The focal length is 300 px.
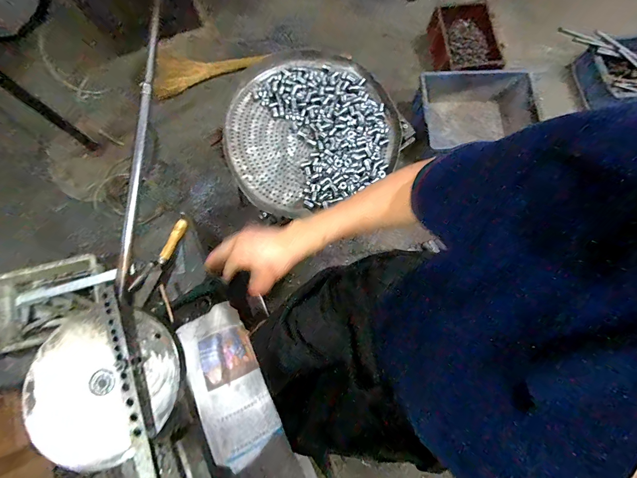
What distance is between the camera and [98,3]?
1317 mm

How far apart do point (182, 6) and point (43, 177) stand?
1047 millimetres

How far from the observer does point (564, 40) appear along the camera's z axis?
4.630 feet

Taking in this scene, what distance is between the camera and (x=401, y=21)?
1712 millimetres

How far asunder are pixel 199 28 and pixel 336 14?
2.433 ft

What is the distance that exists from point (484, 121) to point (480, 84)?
16.4 centimetres

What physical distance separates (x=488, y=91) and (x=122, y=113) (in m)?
1.73

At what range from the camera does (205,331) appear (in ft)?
1.71

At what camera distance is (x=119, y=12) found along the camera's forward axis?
1.37m

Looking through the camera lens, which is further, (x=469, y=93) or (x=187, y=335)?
(x=469, y=93)

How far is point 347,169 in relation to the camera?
63.9 centimetres

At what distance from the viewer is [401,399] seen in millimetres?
488

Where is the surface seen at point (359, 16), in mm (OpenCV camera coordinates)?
(228, -1244, 1694)

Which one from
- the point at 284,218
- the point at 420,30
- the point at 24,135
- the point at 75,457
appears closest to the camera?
the point at 75,457

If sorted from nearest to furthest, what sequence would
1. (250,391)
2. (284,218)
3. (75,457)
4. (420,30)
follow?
(75,457) < (250,391) < (284,218) < (420,30)

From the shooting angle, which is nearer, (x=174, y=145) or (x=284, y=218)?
(x=284, y=218)

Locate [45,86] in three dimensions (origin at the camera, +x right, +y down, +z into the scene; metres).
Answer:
(-1.146, -0.643, 1.271)

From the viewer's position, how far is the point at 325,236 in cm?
40.8

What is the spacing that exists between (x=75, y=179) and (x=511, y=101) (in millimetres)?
2057

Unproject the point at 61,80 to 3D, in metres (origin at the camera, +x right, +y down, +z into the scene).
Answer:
(-1.109, -0.684, 1.303)

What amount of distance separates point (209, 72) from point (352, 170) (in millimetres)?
1234

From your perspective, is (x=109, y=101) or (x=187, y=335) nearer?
(x=187, y=335)

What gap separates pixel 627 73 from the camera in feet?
4.74
